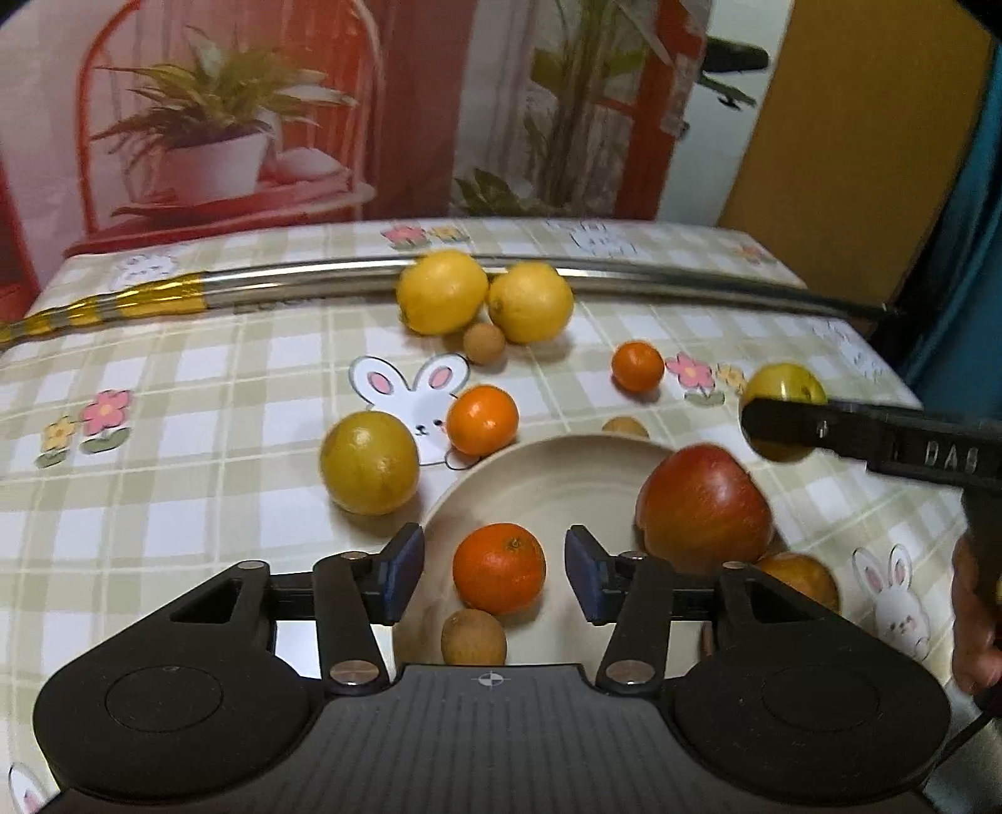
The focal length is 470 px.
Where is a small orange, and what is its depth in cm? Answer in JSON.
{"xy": [499, 566], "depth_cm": 17.3}
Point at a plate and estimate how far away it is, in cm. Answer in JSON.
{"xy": [551, 484], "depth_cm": 23.2}
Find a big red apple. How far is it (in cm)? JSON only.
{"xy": [704, 513], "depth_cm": 18.0}
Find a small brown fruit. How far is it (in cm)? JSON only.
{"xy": [475, 640], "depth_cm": 15.9}
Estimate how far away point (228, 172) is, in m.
0.471
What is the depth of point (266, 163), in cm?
48.7
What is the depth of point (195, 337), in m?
0.281
